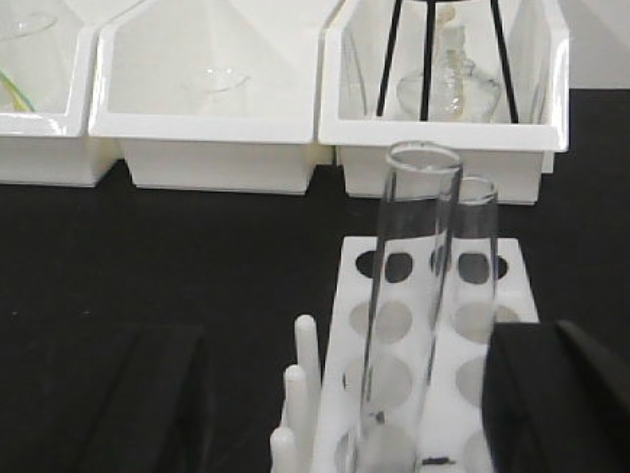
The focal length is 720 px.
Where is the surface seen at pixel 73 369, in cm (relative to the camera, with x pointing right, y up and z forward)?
(-12.2, -6.6, 37.6)

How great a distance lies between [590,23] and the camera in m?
0.605

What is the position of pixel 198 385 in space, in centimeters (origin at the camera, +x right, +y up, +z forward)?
(-1.6, -2.1, 10.4)

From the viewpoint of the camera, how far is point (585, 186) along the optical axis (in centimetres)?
49.2

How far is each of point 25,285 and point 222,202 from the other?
0.136 meters

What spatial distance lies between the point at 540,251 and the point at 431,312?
0.281 meters

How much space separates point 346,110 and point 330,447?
0.317 m

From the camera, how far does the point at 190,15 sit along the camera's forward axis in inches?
24.18

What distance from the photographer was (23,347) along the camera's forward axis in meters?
0.393

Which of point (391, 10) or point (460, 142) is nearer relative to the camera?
point (460, 142)

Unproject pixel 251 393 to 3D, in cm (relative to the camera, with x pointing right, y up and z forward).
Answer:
(-3.0, -7.5, 35.1)

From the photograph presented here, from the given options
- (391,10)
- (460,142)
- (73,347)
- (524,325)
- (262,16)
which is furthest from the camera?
(262,16)

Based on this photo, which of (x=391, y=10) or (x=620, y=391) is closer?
(x=620, y=391)

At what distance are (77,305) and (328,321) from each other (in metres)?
0.145

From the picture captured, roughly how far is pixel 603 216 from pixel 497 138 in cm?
9.2

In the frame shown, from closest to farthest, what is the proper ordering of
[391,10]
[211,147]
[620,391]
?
[620,391]
[211,147]
[391,10]

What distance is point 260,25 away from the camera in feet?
2.129

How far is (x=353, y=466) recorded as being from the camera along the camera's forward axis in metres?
0.195

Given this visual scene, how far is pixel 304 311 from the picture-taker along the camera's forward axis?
39.9 cm

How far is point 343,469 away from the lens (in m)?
0.195

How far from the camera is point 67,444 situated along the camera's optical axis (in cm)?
8.3

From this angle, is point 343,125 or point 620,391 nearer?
point 620,391

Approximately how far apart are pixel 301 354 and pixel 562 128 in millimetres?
236
